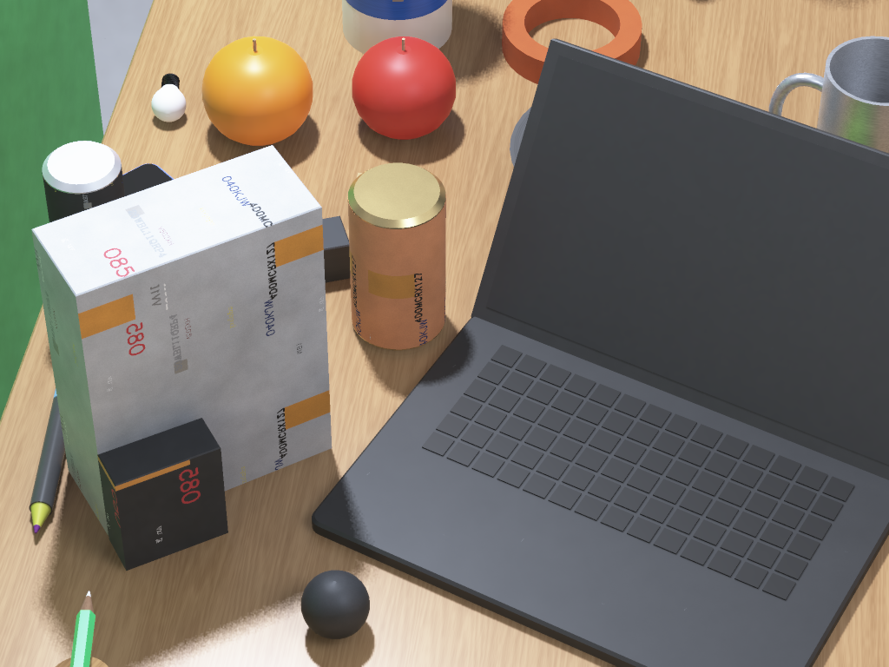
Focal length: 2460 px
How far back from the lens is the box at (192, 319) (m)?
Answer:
1.50 m.
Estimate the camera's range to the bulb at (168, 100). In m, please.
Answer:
1.88 m.
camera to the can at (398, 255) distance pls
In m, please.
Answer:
1.65 m.
